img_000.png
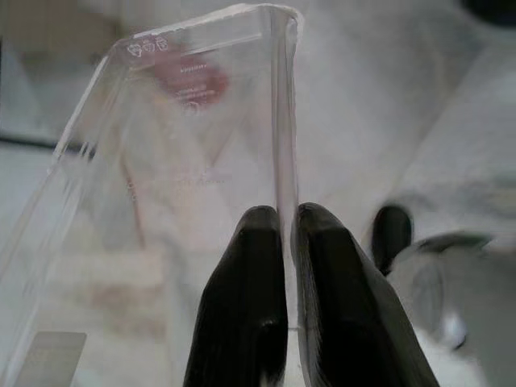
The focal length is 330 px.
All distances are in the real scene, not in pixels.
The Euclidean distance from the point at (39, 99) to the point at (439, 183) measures 95.7 cm.
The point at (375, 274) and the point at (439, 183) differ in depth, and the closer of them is the point at (375, 274).
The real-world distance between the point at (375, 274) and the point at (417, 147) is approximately 59.1 cm.
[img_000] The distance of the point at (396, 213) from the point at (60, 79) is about 86.1 cm.
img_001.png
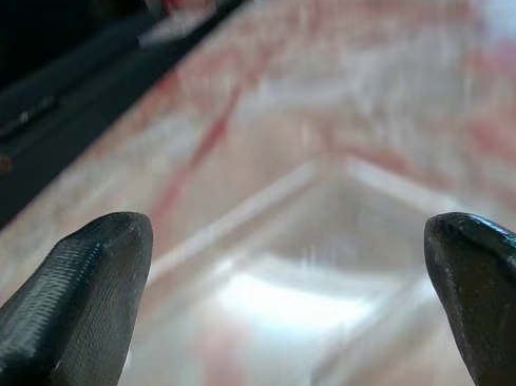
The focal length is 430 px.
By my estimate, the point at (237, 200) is 27.3 cm from the camera.
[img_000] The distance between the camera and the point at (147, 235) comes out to 61.2 cm.
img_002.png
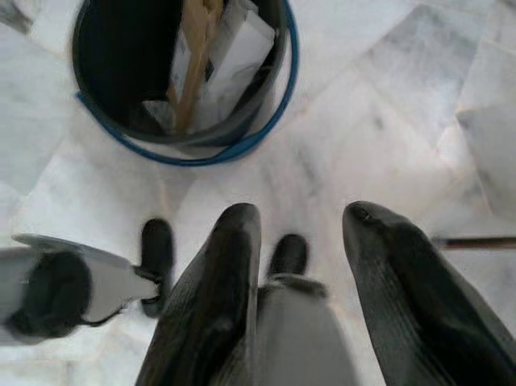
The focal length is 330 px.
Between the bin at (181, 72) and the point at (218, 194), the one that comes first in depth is the bin at (181, 72).
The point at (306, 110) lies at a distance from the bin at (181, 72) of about 25.7 cm.
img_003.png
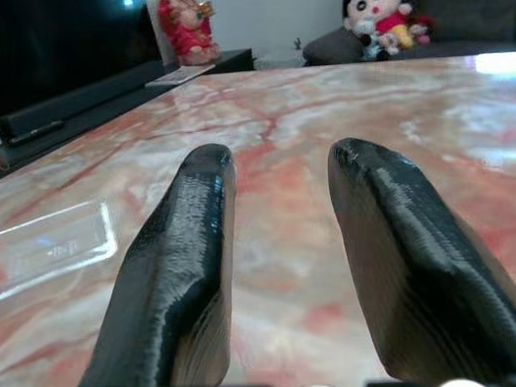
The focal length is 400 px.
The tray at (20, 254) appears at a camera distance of 36.6 cm.
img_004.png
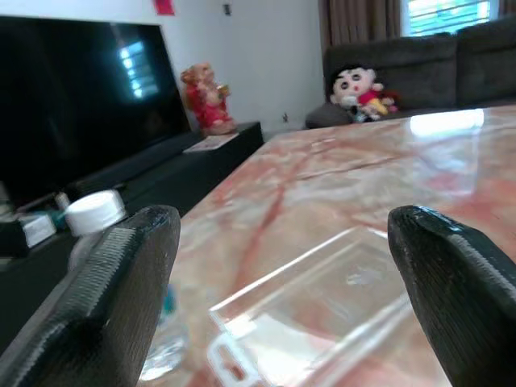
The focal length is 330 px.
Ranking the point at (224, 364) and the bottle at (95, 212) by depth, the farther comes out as the point at (224, 364).
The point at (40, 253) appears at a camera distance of 88.8 cm.
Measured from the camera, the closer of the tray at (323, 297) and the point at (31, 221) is the tray at (323, 297).
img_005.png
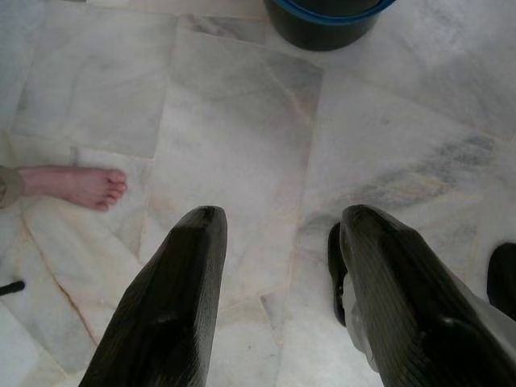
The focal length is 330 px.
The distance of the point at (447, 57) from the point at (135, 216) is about 69.1 cm.
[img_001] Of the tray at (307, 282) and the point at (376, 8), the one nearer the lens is the tray at (307, 282).
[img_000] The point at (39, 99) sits 84.4 cm from the camera.
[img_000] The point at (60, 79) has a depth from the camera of 83.1 cm.
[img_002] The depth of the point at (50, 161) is 69.6 cm.
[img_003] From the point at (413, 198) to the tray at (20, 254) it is 39.3 cm.
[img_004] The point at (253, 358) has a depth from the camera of 23.7 cm.
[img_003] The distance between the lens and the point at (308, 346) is 22.5 cm.
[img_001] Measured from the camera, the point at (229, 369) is 17.7 cm away.
